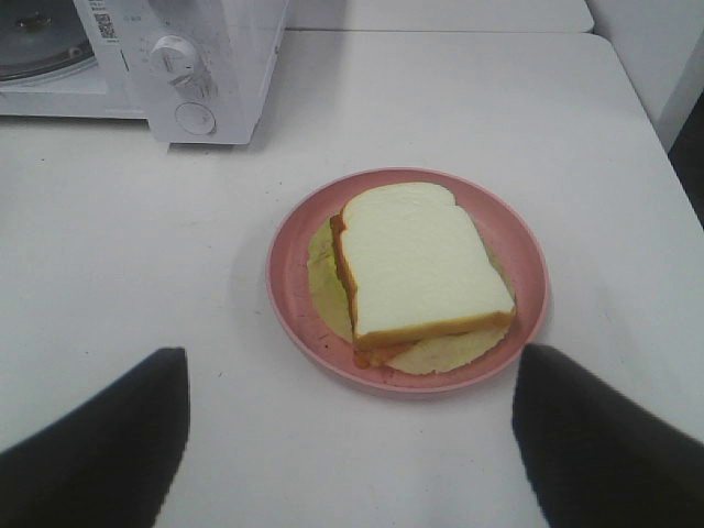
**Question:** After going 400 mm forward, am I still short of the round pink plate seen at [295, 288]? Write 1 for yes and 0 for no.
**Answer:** 0

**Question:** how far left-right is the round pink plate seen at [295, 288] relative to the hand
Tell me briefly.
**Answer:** About 38 mm left, I think.

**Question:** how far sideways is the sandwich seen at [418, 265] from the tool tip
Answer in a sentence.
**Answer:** It comes to 52 mm right.

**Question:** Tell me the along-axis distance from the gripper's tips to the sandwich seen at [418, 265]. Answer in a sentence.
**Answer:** I'd say 251 mm.

